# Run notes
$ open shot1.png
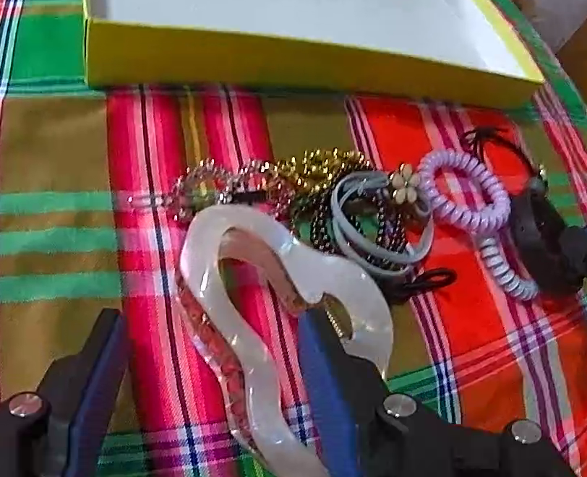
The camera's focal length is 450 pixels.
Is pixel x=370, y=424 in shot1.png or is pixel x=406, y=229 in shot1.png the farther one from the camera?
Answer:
pixel x=406, y=229 in shot1.png
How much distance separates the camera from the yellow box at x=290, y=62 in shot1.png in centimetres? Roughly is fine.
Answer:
18
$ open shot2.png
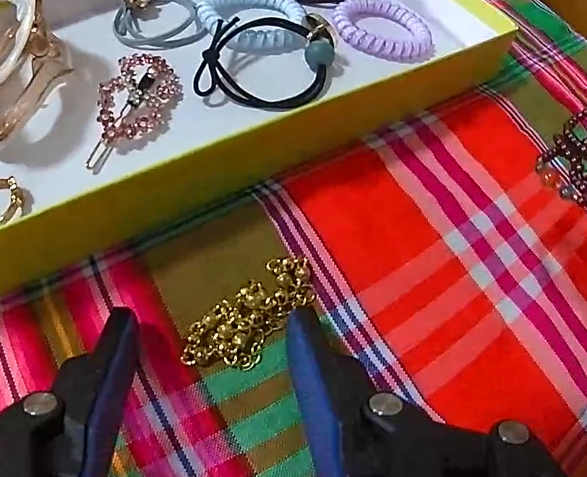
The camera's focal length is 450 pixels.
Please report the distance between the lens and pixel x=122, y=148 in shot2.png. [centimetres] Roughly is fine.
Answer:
15
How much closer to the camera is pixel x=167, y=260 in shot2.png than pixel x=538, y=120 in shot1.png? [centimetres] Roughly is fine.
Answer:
16
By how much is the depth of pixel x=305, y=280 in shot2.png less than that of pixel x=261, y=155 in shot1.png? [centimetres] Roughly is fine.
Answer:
4
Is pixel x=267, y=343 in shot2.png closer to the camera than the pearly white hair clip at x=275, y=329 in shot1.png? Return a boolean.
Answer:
True
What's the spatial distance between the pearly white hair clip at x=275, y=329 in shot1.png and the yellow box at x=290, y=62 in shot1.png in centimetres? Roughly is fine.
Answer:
11
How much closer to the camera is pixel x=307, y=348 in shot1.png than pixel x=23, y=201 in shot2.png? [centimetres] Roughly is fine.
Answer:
2
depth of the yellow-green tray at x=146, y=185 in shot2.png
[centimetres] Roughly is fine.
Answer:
12
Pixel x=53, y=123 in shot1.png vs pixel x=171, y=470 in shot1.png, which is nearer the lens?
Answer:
pixel x=171, y=470 in shot1.png
